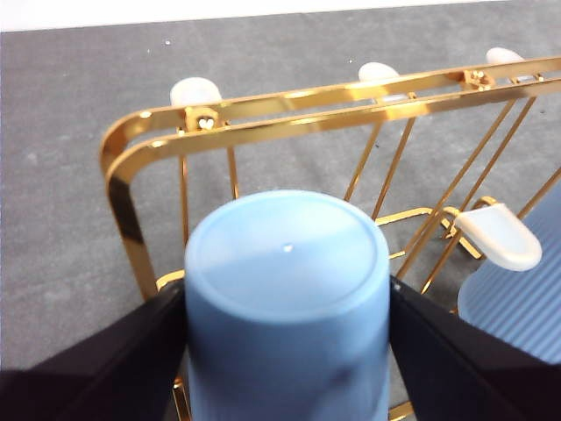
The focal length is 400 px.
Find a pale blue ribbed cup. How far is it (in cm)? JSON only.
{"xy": [287, 267], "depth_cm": 9.5}
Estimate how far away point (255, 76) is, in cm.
44.4
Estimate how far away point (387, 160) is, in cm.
37.5
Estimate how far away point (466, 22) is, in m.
0.61
